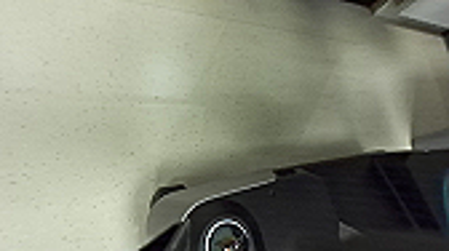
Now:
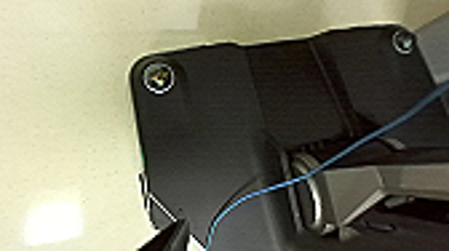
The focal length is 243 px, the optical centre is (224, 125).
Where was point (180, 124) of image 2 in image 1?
out of view
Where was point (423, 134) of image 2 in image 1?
out of view
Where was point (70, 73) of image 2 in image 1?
[53, 175]
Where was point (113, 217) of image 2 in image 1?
out of view
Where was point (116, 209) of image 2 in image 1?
out of view
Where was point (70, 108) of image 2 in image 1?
[45, 228]
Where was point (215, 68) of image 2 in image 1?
[295, 214]
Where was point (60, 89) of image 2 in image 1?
[33, 199]
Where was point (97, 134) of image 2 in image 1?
out of view
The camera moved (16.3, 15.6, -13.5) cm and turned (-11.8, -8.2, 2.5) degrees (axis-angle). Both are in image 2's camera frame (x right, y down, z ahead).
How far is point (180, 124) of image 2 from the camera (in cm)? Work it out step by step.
In image 1: out of view, so can't triangulate
Estimated depth ≈ 42.8 cm
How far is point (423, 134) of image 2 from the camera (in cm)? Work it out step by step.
In image 1: out of view, so can't triangulate
Estimated depth ≈ 50.0 cm
